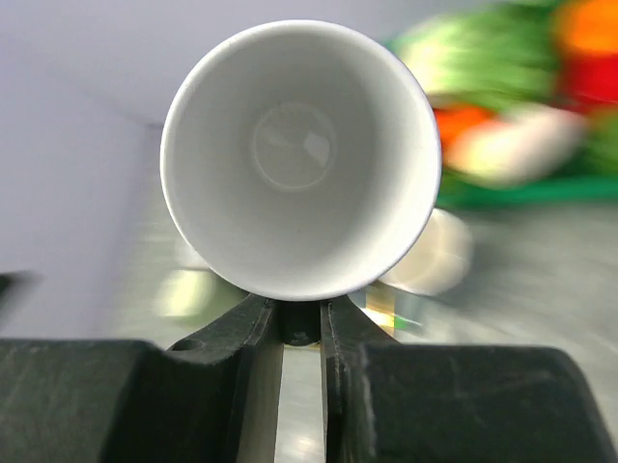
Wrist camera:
(1) Do you know how wide the mug located at [301, 163] is, in centimeters? Just the number.
Solution: 6.9
(2) how far away is the mug located at [301, 163] from the camera in this shot
Report lengths in centimeters. Just the number.
Solution: 16.4
